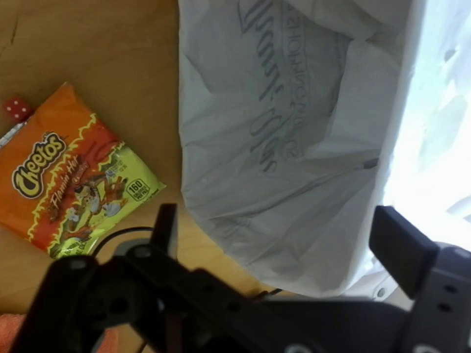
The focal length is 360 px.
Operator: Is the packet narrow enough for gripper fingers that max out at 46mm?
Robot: no
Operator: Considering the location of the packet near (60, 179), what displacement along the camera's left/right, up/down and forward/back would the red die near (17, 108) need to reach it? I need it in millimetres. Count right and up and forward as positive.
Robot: +23, -55, +25
